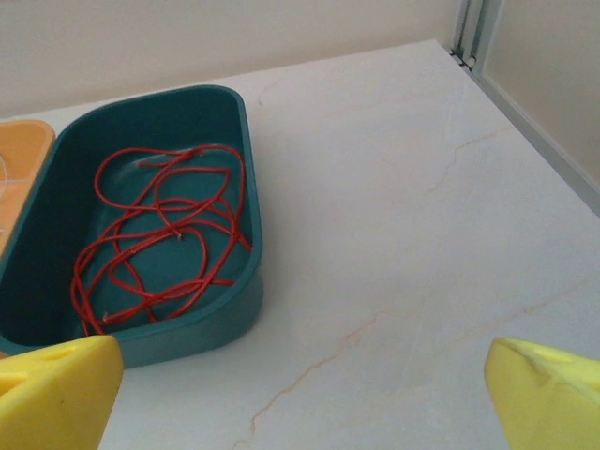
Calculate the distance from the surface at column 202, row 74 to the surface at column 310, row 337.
394 millimeters
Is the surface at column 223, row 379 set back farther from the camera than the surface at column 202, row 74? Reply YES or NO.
NO
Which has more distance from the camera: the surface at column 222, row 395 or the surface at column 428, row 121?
the surface at column 428, row 121
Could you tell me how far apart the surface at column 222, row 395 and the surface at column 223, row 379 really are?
10 millimeters
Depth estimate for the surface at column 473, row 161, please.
328 millimeters
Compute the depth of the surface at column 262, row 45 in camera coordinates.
475 millimeters
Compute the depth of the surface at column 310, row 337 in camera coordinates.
241 millimeters
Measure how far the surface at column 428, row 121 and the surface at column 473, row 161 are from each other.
70 millimeters
